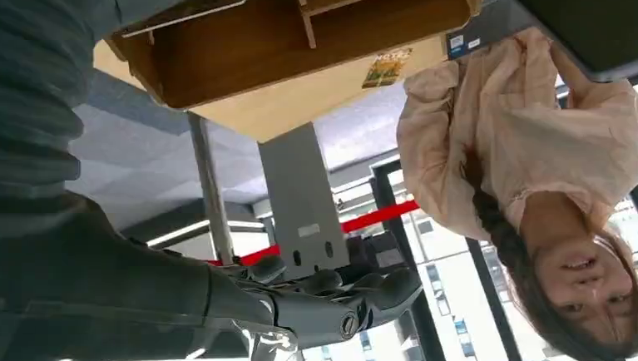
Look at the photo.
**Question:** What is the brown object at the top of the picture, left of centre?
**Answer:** It is a wooden box or tray with dividers.

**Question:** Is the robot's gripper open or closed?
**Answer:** The robot hand is open, with its fingers extended.

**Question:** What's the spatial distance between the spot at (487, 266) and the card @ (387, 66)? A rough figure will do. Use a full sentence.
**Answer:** The distance of the spot at (487, 266) from the card @ (387, 66) is about 3.4 metres.

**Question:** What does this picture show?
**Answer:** An upside-down view of an indoor space with large windows shows a black robotic hand reaching out near a wooden compartmented box on a light wooden surface, with a person with a long braid on the right.

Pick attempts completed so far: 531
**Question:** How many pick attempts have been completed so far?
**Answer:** 531 pick attempts

